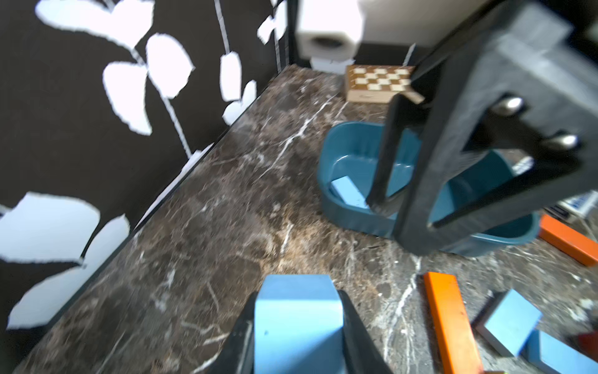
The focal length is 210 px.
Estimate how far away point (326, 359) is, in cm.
6.9
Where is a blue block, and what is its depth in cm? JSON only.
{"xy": [507, 325], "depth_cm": 21.1}
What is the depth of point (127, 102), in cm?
27.5
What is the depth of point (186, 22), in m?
0.320
